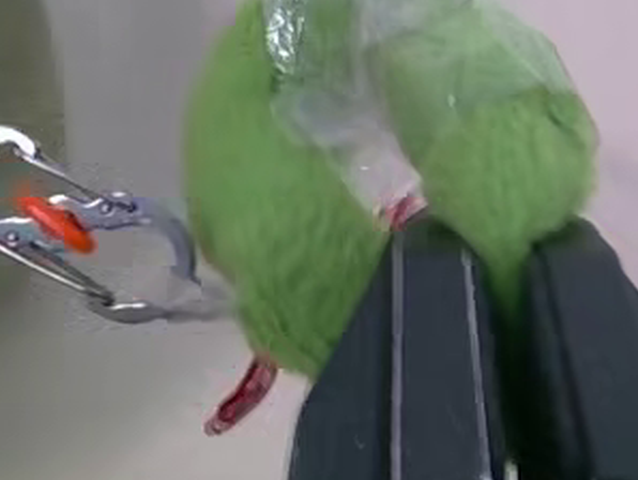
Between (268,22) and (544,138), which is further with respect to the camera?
(268,22)

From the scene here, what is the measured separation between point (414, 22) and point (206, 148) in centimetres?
3.3

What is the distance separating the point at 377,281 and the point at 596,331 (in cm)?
1.9

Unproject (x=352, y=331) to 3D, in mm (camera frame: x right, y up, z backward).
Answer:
(3, -7, -71)

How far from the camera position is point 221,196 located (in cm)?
10.7

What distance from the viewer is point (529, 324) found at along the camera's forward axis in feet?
0.24

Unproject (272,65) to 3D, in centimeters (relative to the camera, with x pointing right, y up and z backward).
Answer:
(-0.6, 2.3, -11.0)

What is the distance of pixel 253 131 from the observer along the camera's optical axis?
0.352ft

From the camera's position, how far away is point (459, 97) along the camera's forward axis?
8.8cm

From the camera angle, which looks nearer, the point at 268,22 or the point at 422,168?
the point at 422,168

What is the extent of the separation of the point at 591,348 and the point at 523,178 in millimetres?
21

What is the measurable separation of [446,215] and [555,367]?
23mm

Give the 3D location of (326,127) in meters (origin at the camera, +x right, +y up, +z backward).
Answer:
(0.001, 0.014, -0.102)

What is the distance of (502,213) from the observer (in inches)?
3.18

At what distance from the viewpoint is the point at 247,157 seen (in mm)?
106

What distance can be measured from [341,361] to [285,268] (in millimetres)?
30

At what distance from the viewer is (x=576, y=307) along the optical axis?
0.230 ft

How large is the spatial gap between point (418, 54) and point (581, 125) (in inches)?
0.80

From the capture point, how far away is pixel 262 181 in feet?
0.34

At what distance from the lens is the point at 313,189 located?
9.9cm
